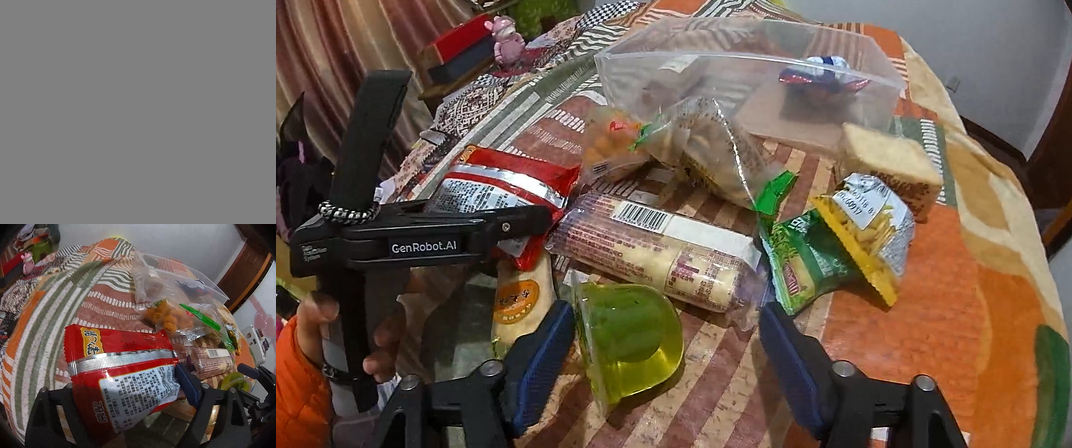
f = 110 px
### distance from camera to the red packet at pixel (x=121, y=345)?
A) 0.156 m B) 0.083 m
B

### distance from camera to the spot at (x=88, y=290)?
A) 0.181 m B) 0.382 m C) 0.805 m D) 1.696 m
A

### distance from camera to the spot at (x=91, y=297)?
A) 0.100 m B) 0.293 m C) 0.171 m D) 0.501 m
C

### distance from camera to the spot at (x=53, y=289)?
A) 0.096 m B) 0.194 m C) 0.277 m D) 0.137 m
D

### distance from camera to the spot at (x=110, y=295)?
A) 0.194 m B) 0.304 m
A

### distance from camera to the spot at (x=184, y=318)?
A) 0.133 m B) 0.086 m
A

